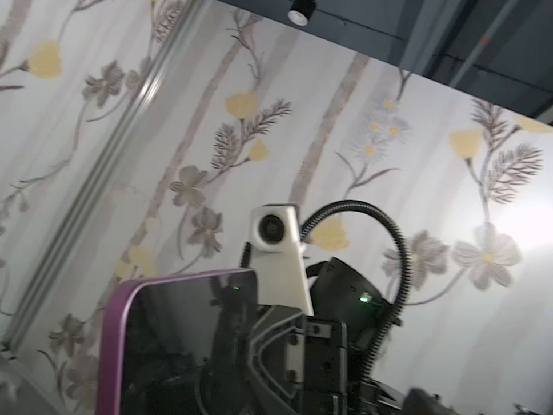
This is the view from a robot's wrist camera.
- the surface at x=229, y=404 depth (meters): 0.187
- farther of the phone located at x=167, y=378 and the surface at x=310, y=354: surface at x=310, y=354
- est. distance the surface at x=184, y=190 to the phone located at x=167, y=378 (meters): 0.780
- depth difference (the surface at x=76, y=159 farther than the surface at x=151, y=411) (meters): 0.712
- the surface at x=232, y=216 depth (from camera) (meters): 0.862
